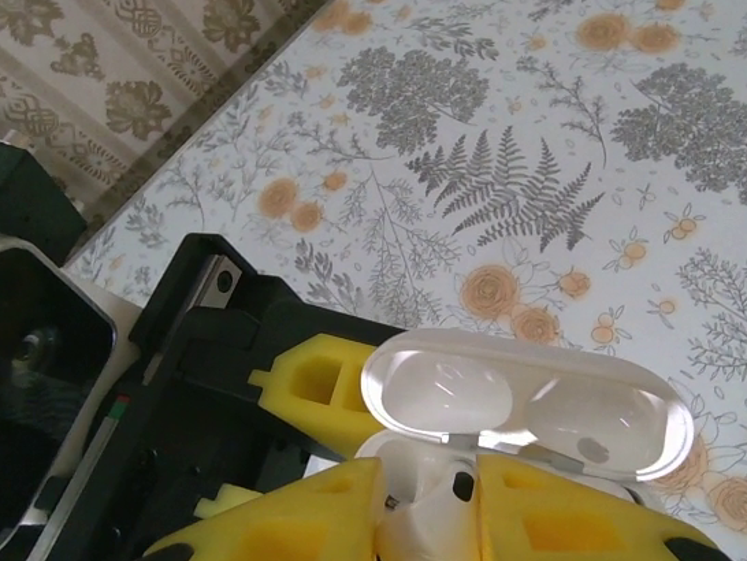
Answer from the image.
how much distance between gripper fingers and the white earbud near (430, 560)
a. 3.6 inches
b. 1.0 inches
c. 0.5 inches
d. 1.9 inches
c
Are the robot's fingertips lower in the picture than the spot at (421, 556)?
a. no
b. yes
a
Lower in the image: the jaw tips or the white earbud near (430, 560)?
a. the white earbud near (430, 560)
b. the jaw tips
a
